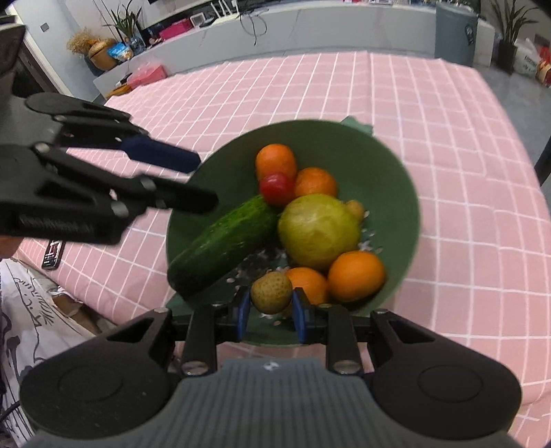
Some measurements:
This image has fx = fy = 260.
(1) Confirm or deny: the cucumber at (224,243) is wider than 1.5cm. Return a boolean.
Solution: True
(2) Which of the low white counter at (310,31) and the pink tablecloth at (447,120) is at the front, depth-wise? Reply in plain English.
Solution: It's the pink tablecloth.
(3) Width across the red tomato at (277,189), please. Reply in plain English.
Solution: I'd put it at 2.9cm.
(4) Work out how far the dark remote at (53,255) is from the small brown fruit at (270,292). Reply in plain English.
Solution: 47.8cm
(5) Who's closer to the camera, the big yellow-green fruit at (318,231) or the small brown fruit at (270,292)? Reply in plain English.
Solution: Going with the small brown fruit.
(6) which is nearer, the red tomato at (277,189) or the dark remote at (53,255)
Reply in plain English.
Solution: The red tomato, I think.
